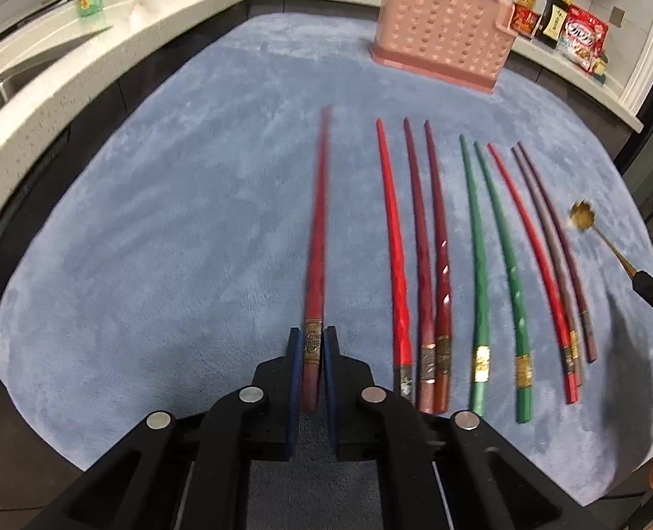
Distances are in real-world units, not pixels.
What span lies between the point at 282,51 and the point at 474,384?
394 mm

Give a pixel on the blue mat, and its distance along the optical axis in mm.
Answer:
(154, 242), 157 mm

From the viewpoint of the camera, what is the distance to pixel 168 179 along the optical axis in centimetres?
18.1

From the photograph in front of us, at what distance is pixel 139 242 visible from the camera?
155 millimetres

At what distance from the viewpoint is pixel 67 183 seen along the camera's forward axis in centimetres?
20.6

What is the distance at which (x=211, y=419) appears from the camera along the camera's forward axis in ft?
0.203

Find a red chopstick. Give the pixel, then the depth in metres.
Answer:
(319, 233), 0.172 metres

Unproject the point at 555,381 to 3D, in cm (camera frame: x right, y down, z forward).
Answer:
(14.7, 7.5, 14.2)

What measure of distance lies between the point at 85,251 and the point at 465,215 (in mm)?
257

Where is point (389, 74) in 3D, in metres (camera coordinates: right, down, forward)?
(0.078, -0.226, 0.304)

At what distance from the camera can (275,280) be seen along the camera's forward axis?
6.10 inches

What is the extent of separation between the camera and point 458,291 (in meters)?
0.165

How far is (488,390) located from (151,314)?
0.599ft

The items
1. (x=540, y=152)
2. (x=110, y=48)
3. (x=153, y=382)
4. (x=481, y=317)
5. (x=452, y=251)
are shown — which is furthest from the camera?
(x=540, y=152)

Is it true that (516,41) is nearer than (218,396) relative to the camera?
No

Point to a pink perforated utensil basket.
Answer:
(444, 43)

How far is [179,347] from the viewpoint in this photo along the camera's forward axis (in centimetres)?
13.0

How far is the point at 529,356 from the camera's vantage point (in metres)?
0.143

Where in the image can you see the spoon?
[583,219]

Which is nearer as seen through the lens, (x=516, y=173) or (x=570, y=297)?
(x=570, y=297)

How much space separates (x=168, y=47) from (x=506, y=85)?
1.760ft
